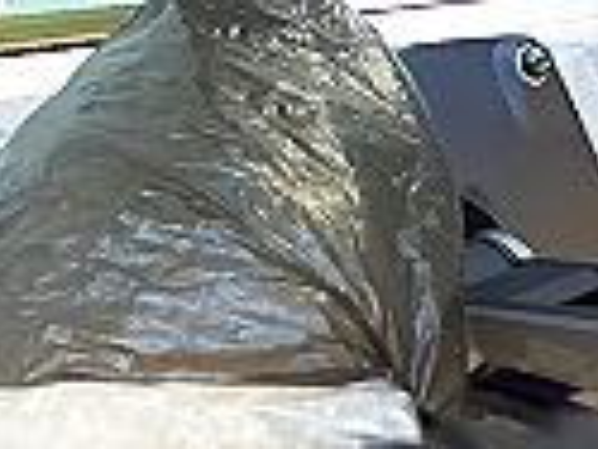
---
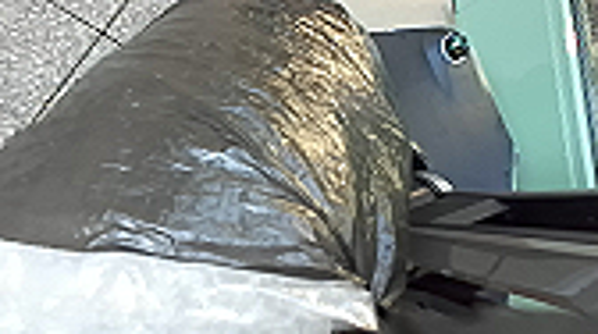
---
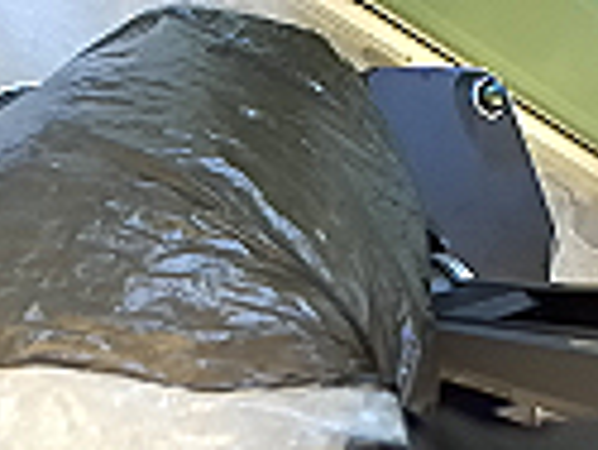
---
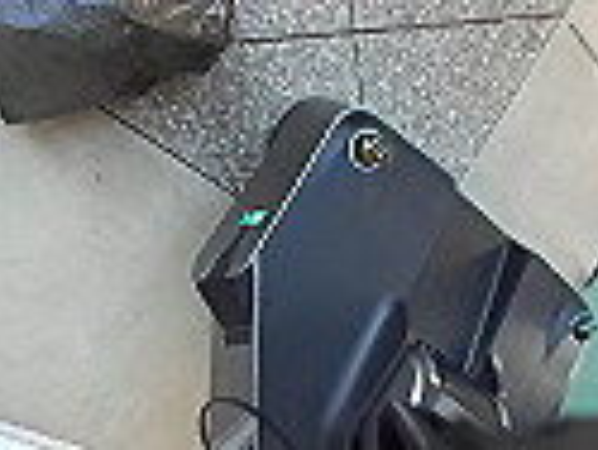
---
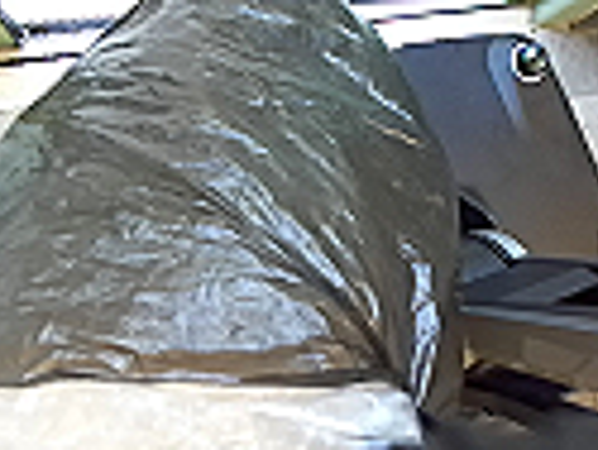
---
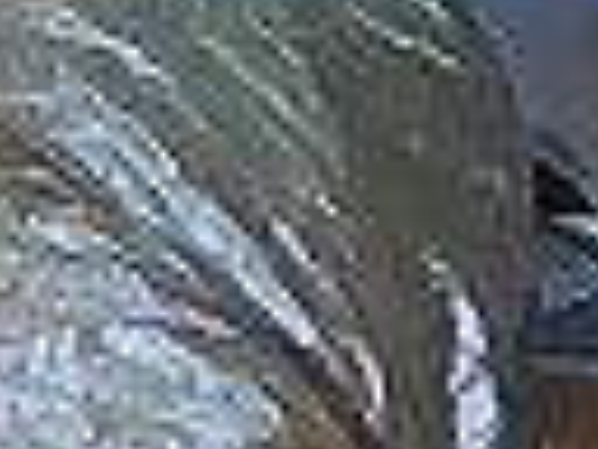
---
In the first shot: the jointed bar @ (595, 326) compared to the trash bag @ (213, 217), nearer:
The trash bag
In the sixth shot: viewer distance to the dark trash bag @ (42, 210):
12.8 centimetres
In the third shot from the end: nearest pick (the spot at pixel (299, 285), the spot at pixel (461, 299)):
The spot at pixel (299, 285)
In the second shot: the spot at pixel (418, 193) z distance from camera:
38.2 centimetres
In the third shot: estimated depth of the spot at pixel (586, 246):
109.2 centimetres
